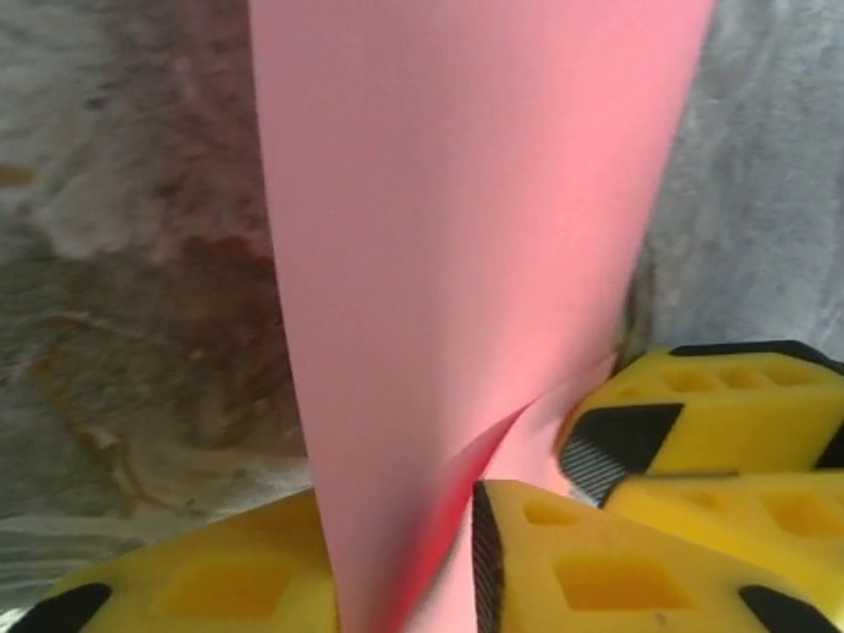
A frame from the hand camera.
Distance from the fingertips to the paper at (476,152): 4.9cm.
